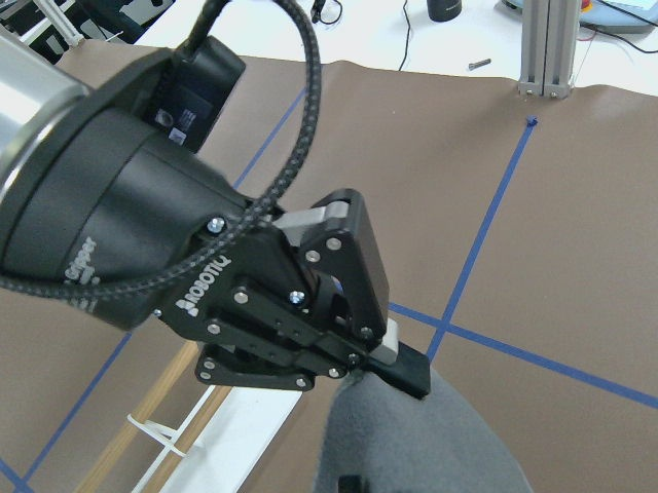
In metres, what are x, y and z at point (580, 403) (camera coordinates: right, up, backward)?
(0.242, -0.154, -0.460)

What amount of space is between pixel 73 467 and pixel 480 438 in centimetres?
57.4

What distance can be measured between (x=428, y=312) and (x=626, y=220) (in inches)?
9.84

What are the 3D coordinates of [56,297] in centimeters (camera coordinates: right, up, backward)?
(-9.8, -1.9, -17.0)

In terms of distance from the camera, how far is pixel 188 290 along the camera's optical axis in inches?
7.85

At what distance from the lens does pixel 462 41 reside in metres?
0.958

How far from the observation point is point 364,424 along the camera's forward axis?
0.209 metres

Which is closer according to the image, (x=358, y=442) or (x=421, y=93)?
(x=358, y=442)

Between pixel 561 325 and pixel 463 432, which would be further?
pixel 561 325

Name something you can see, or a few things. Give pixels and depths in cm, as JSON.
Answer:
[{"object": "grey cloth", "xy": [422, 432], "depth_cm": 20.9}]

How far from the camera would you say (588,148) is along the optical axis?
2.006ft

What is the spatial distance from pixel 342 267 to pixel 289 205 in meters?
0.536

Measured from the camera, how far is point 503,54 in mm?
901

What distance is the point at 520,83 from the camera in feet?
2.231

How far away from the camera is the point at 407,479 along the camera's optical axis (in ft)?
0.611

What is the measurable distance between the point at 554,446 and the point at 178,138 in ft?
1.421

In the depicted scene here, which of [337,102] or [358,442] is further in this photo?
[337,102]

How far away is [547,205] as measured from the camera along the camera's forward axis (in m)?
0.587
